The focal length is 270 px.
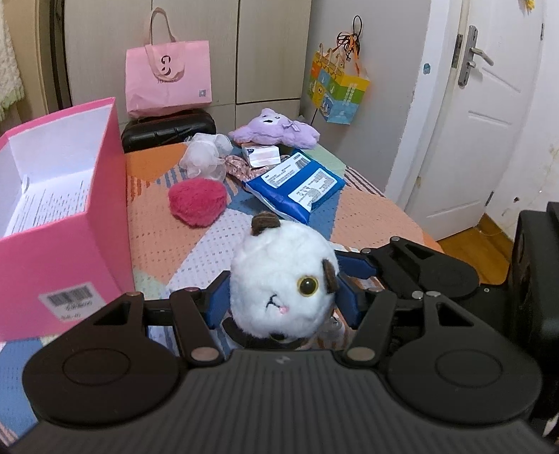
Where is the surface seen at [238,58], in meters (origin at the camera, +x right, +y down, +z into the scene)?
(-0.174, -0.703, 0.942)

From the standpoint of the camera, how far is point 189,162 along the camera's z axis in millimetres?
300

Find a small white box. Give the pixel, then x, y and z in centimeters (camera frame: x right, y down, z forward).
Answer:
(260, 154), at (-2.5, -9.3, 33.3)

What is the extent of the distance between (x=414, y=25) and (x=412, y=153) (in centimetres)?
43.3

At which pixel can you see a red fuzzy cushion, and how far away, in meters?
(198, 202), 0.262 meters

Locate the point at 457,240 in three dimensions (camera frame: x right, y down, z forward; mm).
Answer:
(1026, 91, 1284)

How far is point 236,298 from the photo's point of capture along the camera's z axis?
137mm

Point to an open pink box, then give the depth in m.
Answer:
[57, 209], 0.265 m

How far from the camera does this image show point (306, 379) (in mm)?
51

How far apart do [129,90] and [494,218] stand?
1.960m

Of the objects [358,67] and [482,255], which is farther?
[482,255]

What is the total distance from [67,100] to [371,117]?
1.177m

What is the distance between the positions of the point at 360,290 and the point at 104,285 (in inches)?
6.37

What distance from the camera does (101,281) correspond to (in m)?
0.148

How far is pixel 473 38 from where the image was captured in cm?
50.0

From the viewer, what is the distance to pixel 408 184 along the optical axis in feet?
2.916

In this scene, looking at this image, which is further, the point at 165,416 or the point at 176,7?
the point at 176,7

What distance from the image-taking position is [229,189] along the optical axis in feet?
1.102

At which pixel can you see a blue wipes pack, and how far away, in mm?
(296,184), 300 mm

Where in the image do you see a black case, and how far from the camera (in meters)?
[167, 132], 0.809 meters

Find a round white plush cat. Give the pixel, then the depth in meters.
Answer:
(283, 285), 0.130 meters

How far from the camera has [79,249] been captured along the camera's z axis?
0.125 meters
